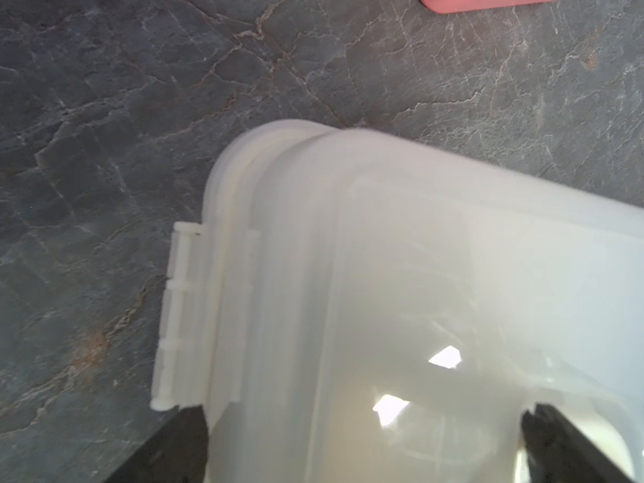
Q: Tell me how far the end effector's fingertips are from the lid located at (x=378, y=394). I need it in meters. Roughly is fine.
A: 0.02 m.
